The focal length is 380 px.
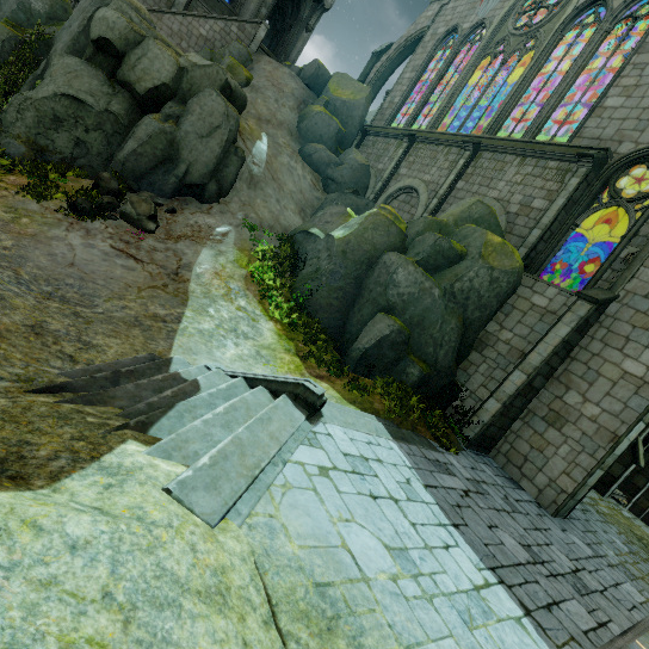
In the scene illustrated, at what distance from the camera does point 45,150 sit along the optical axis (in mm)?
14225

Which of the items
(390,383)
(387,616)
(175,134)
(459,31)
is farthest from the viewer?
(459,31)

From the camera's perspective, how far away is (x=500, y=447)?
12.4m

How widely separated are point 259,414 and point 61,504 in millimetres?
3329

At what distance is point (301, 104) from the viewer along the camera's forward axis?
935 inches

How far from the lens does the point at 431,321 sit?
39.8 feet

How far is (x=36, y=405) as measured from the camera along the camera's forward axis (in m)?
4.51

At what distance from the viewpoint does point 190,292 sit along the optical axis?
11.4 metres

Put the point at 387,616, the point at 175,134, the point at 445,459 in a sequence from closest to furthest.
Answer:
the point at 387,616 < the point at 445,459 < the point at 175,134

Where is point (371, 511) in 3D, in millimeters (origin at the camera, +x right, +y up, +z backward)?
(689, -2708, -5418)

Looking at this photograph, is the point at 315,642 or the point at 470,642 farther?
the point at 470,642

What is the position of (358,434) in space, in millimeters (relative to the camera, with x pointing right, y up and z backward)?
(703, -2254, -7677)

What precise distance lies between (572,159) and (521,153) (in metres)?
2.26

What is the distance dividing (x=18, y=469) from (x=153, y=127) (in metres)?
13.8

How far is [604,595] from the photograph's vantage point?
24.9 feet

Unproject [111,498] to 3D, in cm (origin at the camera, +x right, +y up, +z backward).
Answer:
(-175, -143, -316)

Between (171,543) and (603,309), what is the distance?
43.2 feet

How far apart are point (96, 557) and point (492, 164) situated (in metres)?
19.1

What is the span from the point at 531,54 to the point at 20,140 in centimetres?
2885

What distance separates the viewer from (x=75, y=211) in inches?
464

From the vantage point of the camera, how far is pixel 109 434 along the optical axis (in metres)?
4.26

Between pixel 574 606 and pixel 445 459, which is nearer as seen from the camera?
pixel 574 606

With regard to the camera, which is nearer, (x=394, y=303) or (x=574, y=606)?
(x=574, y=606)
